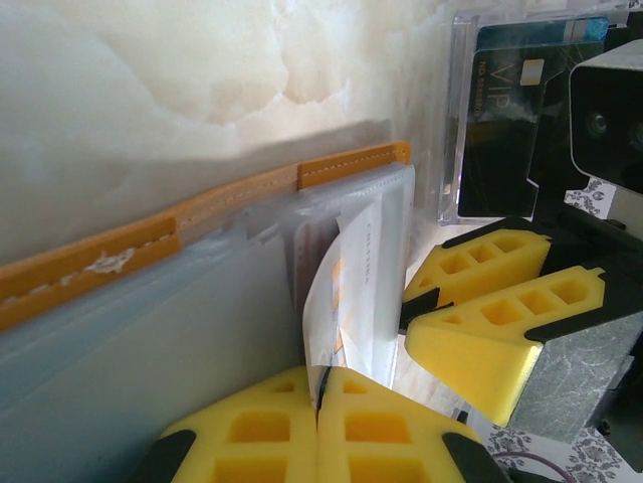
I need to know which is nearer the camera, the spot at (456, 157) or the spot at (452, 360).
spot at (452, 360)
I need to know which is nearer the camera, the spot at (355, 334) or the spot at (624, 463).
spot at (355, 334)
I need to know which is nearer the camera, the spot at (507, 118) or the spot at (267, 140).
spot at (267, 140)
